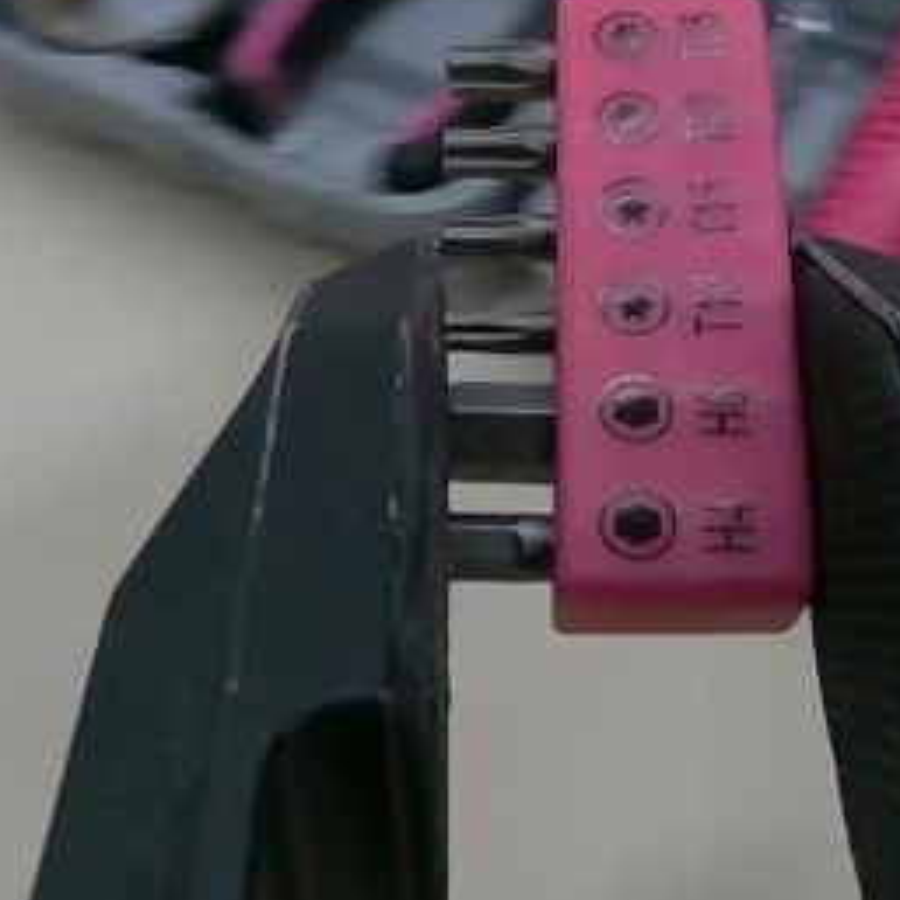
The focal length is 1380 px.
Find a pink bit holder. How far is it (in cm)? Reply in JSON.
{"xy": [677, 316], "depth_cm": 9.1}
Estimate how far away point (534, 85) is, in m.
0.107
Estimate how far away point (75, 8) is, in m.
0.260
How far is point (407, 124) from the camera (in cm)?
24.4
